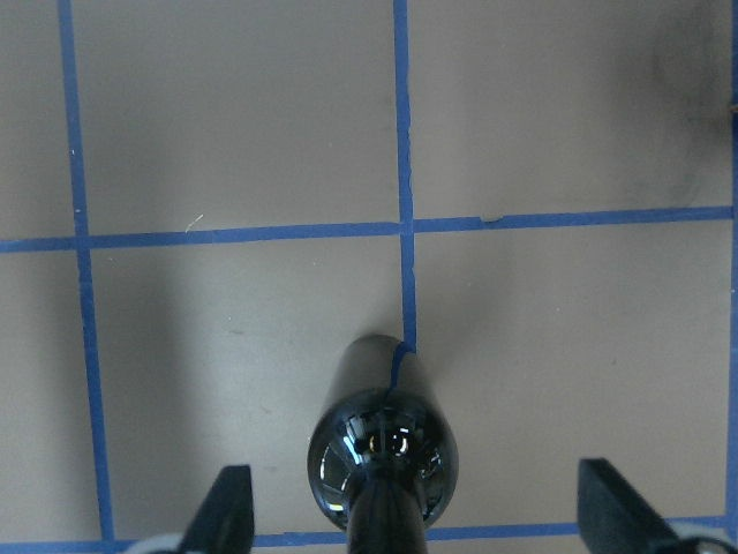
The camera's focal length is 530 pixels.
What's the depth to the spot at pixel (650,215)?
38.8 centimeters
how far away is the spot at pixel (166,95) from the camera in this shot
38.5 centimeters
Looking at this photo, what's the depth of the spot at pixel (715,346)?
39.6 centimeters
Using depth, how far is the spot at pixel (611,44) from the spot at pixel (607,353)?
22.4 centimeters
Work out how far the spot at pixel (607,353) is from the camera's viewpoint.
39.7 centimeters
